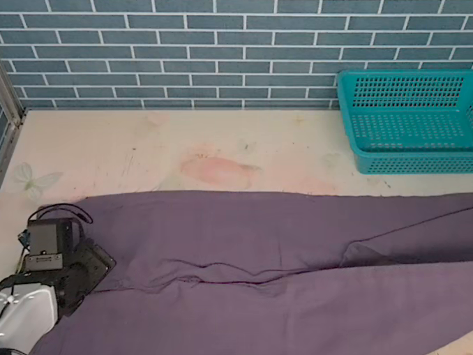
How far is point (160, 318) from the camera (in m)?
0.91
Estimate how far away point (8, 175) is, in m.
1.11
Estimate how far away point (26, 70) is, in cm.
118.0
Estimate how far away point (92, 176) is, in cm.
111.9
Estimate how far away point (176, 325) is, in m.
0.90
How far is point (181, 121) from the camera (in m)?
1.22
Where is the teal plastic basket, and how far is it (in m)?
(448, 122), 1.218 m
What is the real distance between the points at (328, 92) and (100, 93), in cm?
54.7
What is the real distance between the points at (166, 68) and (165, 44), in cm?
7.3
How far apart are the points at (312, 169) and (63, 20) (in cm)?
61.6
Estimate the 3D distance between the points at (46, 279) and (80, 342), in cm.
26.8
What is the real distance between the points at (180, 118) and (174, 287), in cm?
45.6
